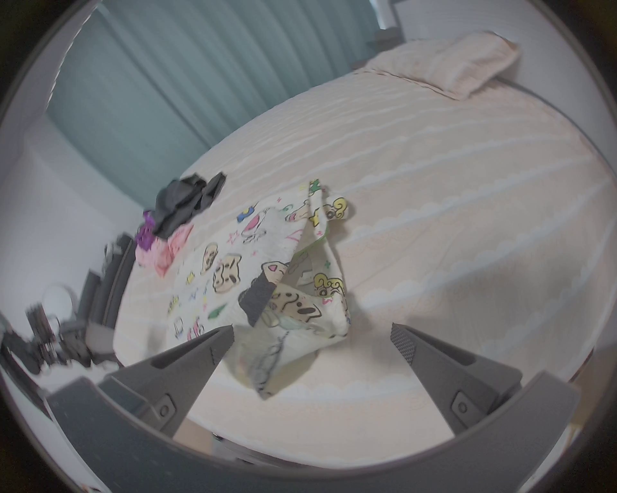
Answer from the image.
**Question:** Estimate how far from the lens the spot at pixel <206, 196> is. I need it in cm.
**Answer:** Somewhere near 41.3 centimeters.

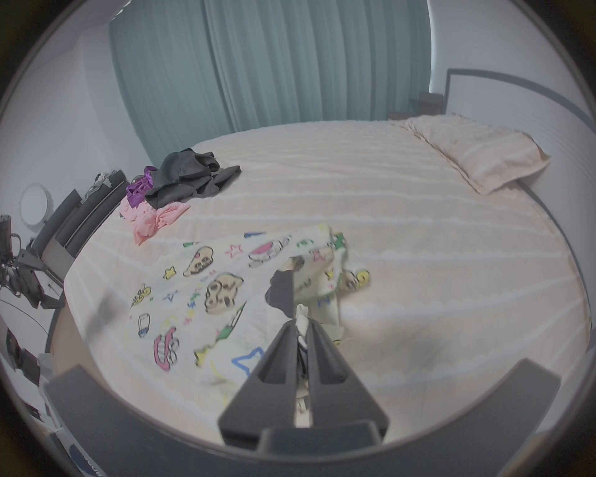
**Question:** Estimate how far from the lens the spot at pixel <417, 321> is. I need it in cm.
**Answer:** Somewhere near 14.4 centimeters.

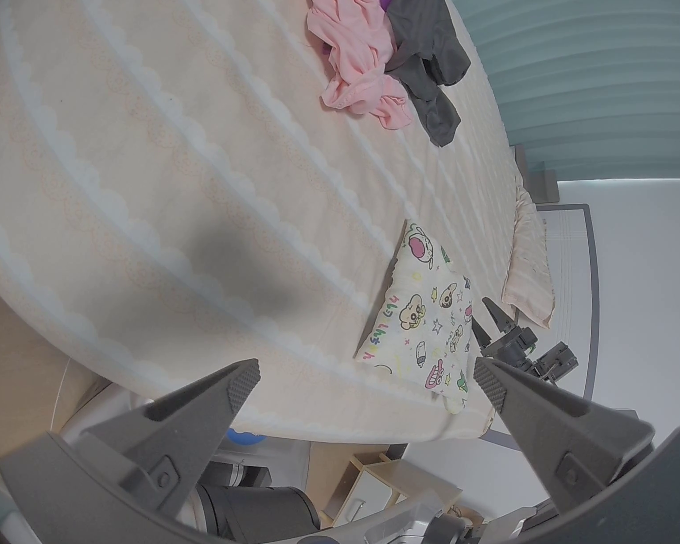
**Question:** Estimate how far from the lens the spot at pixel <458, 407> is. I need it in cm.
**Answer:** Somewhere near 36.2 centimeters.

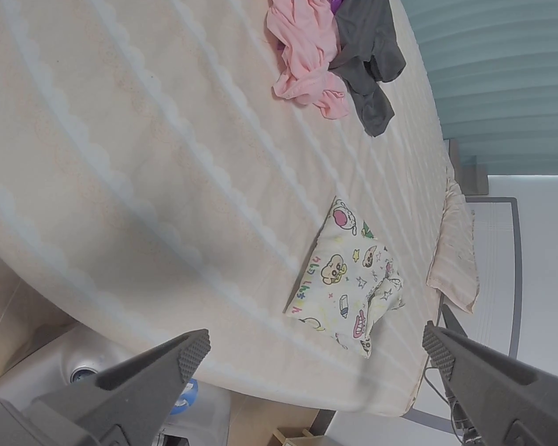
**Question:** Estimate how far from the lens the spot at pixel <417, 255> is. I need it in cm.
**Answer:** Somewhere near 68.3 centimeters.

